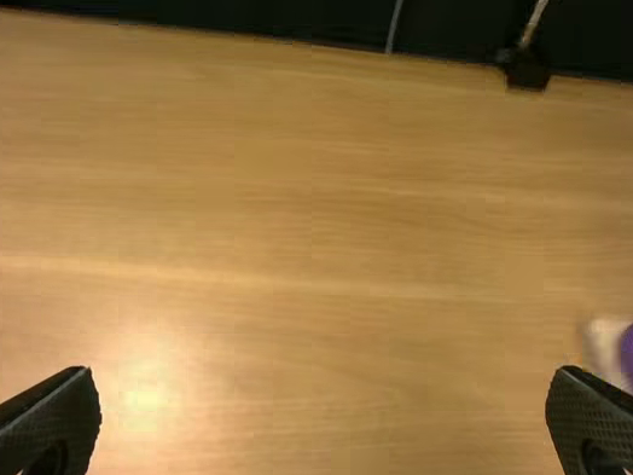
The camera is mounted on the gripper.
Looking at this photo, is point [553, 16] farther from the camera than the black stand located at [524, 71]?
Yep.
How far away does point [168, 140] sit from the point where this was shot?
41.2 cm.
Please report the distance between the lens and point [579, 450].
7.3 cm.
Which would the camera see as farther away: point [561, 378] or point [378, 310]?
Point [378, 310].
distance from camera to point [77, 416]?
7.4 cm.
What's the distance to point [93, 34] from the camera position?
52.0 cm.
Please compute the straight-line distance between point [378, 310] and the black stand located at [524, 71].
37.9 cm.
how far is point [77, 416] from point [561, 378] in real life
7.9 cm.
